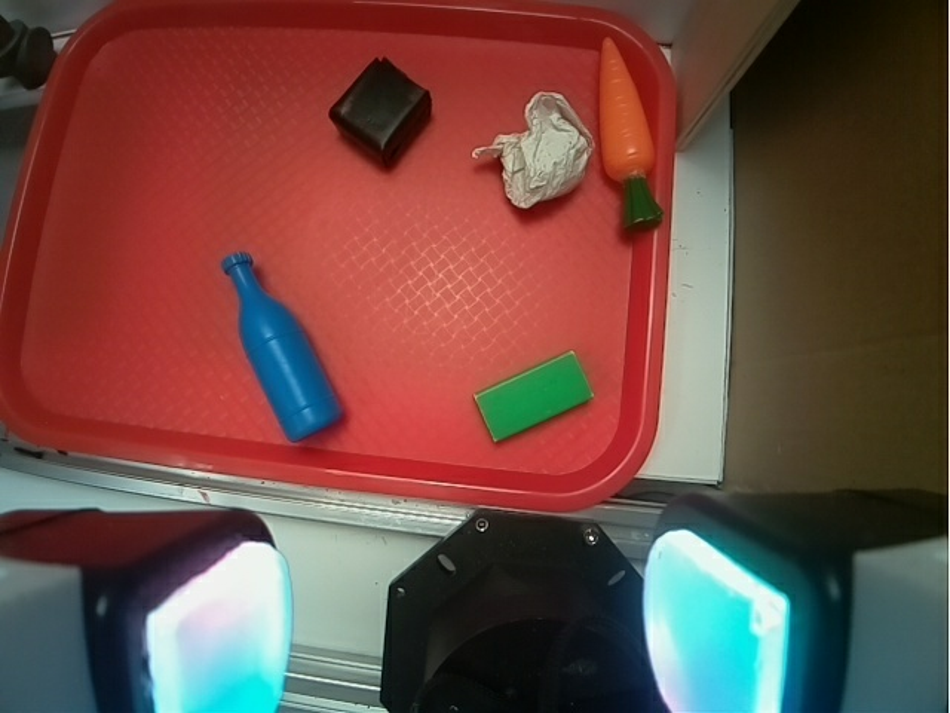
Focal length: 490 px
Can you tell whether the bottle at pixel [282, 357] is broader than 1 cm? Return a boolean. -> True
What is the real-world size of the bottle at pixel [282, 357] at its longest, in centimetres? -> 11.2
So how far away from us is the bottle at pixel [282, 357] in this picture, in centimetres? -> 26.8
